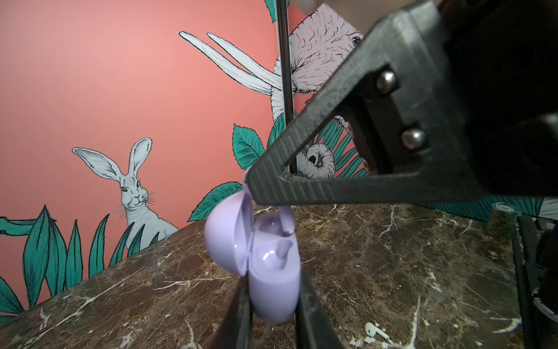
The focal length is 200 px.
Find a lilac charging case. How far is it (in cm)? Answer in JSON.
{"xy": [256, 247], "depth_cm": 7.8}
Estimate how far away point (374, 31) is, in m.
0.067
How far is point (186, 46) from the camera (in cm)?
61.5
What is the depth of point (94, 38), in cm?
46.9
